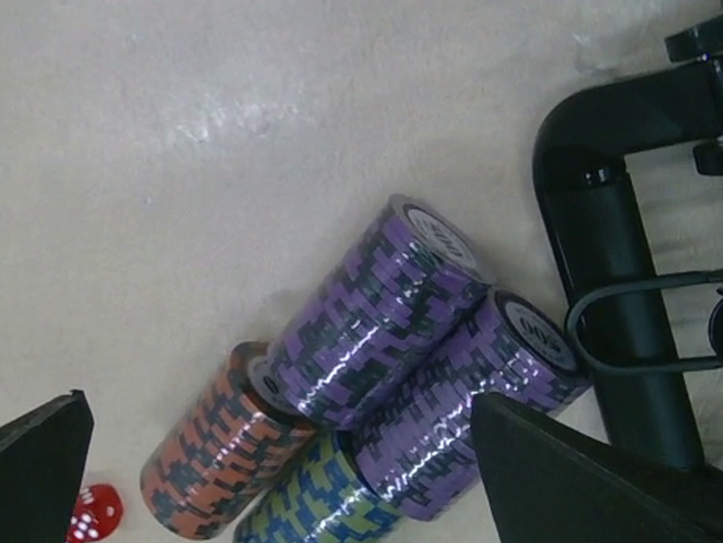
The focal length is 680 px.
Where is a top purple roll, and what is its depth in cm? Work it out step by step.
Location: (404, 285)
Opposite edges: (325, 277), (424, 358)
Span in the image = sqrt((424 - 325)**2 + (358 - 277)**2) = 128 px
Actual span ~ 3.8 cm
Depth = focal length * actual span / span in the image = 680 * 3.8 / 128 = 20.2 cm
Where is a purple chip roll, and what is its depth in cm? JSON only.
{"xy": [506, 354], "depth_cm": 18.8}
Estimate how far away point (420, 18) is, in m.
0.206
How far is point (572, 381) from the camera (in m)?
0.188
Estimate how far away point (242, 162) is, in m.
0.237
